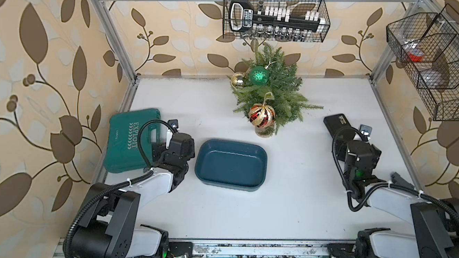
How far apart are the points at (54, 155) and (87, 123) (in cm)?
18.7
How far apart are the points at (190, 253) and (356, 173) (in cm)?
53.1
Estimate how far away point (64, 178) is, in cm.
80.3
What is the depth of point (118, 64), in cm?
116.9
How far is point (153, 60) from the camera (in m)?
1.210
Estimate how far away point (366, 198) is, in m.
0.641
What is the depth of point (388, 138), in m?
1.029
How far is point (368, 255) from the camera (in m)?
0.658
